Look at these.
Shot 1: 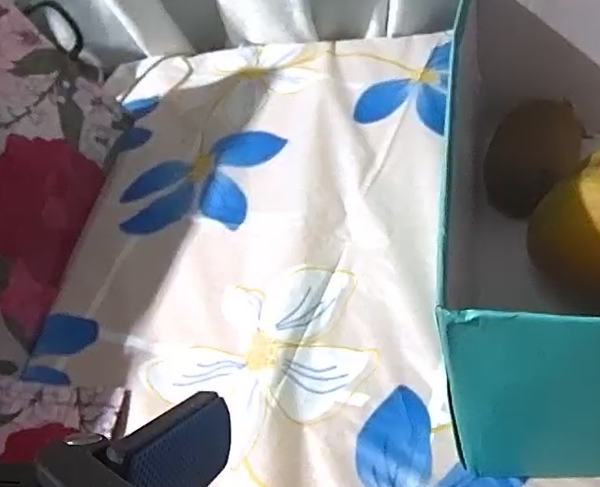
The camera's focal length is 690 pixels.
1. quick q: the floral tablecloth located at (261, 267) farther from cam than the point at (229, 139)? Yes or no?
no
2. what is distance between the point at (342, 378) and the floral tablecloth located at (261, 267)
8.2 cm
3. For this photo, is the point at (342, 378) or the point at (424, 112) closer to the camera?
the point at (342, 378)
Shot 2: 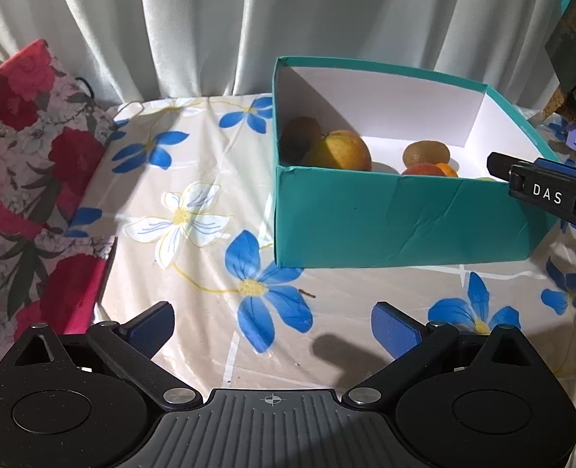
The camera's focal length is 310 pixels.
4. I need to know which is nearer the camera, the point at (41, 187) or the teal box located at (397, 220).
the teal box located at (397, 220)
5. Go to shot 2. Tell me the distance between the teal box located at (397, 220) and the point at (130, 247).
23.7 cm
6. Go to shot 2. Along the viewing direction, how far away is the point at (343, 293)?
25.5 cm
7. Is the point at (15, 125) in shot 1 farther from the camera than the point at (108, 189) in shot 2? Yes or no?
yes
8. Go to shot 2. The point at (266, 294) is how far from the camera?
25.2 cm
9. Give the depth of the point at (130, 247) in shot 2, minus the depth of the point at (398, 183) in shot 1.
-9.2 cm
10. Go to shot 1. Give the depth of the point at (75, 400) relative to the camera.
32.2 cm
